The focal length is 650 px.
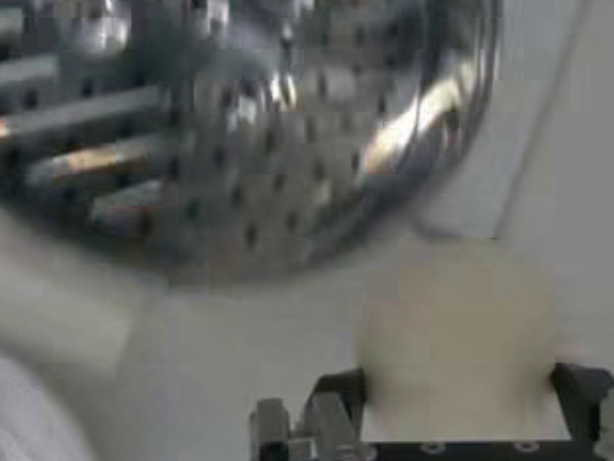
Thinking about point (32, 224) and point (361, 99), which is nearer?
point (32, 224)

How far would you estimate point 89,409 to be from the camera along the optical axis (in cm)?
46.6

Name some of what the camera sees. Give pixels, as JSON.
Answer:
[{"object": "pale dough", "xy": [456, 316]}]

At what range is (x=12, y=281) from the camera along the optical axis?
0.896 feet

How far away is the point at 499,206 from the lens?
60.4 cm

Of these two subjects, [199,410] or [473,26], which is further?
[199,410]

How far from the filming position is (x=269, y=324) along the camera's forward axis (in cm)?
51.3

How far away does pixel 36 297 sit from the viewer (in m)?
0.276

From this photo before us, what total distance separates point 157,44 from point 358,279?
0.262 meters

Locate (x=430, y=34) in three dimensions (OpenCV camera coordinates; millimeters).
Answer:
(71, -113, 366)

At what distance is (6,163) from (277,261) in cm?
12.8

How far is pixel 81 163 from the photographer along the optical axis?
1.101 feet

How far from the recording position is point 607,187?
0.627 metres

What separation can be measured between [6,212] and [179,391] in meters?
0.248

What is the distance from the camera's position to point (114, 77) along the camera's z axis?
0.343 meters

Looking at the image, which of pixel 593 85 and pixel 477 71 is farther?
pixel 593 85

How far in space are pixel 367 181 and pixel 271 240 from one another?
2.49 inches

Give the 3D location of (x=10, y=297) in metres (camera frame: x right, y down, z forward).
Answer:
(-0.111, 0.026, 0.274)
